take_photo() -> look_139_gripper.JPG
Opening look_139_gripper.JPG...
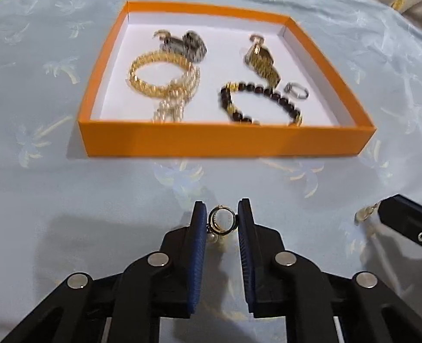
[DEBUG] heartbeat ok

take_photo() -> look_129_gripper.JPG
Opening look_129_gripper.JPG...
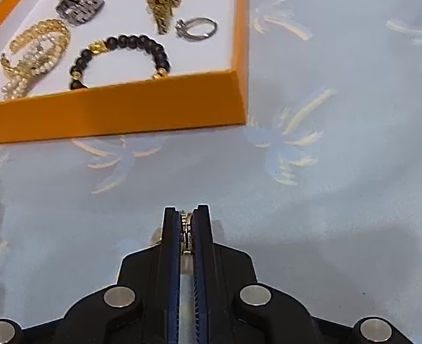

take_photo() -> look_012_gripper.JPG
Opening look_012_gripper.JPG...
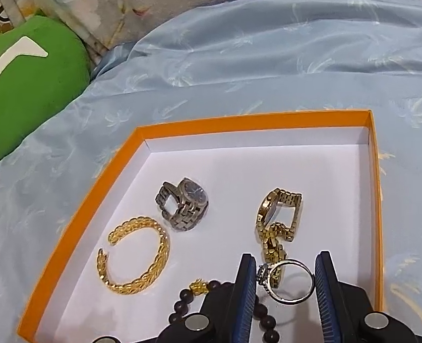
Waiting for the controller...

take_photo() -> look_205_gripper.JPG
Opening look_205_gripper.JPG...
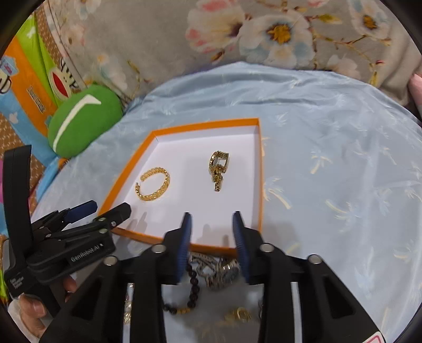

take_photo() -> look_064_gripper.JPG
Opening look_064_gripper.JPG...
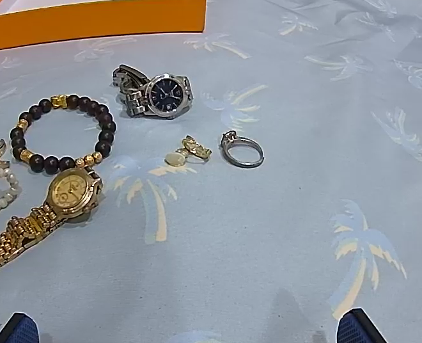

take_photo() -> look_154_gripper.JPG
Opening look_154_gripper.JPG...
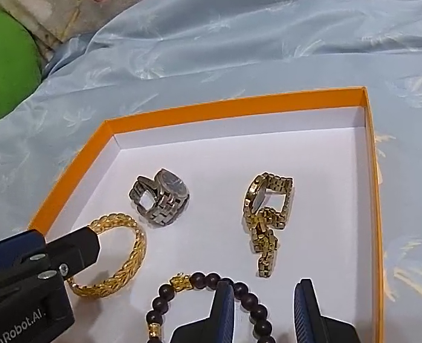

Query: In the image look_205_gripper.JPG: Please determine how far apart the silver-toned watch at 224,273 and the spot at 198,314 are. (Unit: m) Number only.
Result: 0.049
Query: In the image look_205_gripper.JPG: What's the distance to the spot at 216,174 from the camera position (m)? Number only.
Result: 0.211
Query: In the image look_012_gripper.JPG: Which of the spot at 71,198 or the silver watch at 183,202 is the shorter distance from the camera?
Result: silver watch at 183,202
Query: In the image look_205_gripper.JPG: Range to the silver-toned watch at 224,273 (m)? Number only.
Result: 0.128
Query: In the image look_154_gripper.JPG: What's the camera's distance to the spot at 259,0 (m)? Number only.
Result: 0.383
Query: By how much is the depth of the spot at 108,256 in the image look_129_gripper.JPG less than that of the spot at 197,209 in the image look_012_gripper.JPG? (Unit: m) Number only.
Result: 0.064
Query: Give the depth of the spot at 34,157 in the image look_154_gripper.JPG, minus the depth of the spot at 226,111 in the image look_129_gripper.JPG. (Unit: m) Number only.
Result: 0.213
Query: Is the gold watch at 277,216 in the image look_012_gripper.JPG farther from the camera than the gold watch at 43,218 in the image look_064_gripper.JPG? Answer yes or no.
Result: Yes
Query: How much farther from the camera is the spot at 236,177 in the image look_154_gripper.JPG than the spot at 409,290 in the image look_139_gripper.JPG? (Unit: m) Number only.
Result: 0.112
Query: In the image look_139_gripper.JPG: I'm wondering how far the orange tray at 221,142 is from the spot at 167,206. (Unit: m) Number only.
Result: 0.050
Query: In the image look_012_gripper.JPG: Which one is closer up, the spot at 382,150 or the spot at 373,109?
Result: spot at 382,150
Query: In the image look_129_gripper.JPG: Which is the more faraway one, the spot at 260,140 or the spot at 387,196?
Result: spot at 260,140
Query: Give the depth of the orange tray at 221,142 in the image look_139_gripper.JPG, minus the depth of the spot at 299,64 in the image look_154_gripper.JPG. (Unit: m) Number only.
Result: -0.174
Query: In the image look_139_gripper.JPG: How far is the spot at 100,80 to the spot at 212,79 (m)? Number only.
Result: 0.099
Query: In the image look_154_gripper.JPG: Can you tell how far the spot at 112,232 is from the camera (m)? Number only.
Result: 0.240
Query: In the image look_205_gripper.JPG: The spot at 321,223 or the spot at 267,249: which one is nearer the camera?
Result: spot at 267,249
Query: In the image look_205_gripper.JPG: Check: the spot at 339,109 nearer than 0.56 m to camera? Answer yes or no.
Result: Yes
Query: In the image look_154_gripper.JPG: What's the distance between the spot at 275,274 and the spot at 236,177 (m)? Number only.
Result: 0.081
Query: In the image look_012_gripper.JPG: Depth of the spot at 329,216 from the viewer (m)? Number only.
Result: 0.177
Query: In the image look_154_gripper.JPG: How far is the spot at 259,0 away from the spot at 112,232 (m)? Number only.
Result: 0.293
